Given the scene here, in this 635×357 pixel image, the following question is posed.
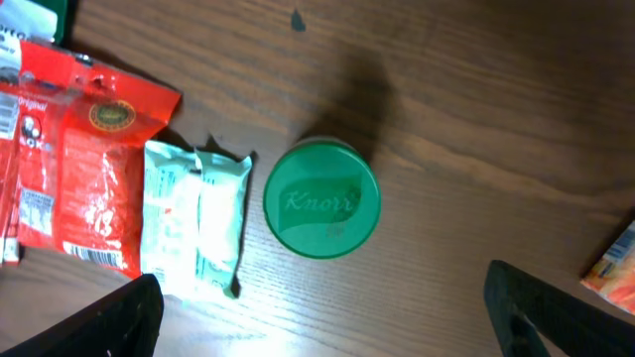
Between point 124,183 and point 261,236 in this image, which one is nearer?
point 124,183

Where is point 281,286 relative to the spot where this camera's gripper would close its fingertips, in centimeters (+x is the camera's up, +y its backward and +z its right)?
(-5.9, -18.3, -2.9)

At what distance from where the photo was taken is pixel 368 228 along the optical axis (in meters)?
0.179

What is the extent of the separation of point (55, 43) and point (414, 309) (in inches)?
13.77

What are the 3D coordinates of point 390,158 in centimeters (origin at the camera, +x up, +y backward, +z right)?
(1.5, -25.5, 6.0)

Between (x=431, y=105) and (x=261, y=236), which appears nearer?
(x=431, y=105)

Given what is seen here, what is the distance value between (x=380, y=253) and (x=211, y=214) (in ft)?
0.460

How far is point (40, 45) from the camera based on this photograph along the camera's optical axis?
0.225m

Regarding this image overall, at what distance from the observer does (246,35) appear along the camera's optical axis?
0.241 m

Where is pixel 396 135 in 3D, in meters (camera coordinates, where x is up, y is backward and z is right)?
(0.033, -0.252, 0.064)

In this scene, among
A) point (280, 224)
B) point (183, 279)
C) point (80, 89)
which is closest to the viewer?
point (280, 224)

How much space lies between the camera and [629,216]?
0.259 meters

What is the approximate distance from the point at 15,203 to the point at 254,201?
181 millimetres

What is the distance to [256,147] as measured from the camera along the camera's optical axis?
0.256 metres

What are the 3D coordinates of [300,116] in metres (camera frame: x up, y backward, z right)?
(0.047, -0.251, -0.011)

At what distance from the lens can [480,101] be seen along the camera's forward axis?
0.246 meters

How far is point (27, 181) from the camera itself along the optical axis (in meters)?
0.237

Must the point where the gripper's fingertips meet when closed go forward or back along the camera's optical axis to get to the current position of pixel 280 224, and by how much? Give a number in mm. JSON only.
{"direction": "forward", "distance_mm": 85}

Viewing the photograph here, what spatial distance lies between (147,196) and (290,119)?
0.122 meters

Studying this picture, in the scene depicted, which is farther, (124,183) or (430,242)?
(430,242)

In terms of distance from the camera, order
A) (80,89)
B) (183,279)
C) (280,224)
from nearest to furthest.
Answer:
(280,224) < (80,89) < (183,279)

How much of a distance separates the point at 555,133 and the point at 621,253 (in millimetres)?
105

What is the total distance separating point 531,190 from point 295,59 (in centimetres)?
21.4

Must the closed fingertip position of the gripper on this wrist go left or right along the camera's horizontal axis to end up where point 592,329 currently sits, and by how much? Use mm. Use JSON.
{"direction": "right", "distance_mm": 51}

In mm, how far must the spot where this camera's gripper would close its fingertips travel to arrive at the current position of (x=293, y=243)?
87

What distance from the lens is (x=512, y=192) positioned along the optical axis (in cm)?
25.8

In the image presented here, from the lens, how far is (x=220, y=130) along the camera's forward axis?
25.4 centimetres
